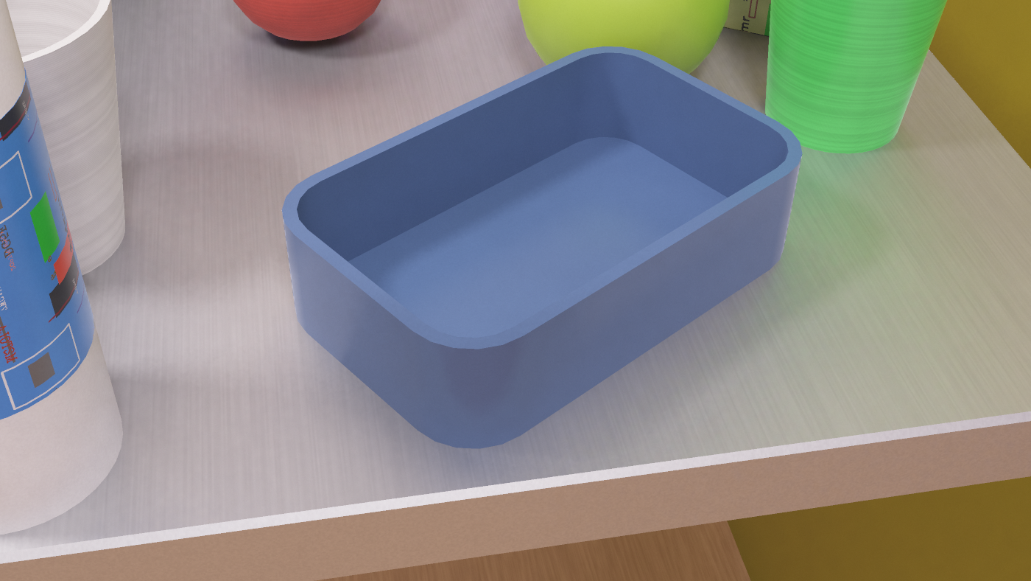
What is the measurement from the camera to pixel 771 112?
47.6cm

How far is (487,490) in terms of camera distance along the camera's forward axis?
0.34m

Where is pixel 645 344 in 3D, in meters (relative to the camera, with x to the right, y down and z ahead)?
(0.039, 0.016, 0.382)

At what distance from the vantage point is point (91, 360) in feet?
1.07

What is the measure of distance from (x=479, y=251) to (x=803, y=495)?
129 mm

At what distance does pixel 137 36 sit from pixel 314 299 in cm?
20.9

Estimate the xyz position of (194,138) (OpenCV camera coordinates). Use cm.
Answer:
(-11.9, -5.6, 46.7)

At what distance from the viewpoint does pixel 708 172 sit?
44.1 centimetres

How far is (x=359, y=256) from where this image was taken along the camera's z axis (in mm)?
412

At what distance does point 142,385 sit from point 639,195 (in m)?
0.18

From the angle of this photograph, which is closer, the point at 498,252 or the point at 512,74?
the point at 498,252

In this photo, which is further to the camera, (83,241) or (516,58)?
(516,58)

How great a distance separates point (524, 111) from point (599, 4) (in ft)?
0.16

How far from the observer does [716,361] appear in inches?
15.03

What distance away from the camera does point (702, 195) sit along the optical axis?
440 mm

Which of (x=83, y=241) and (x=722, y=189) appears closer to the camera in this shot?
(x=83, y=241)

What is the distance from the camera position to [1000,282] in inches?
16.22
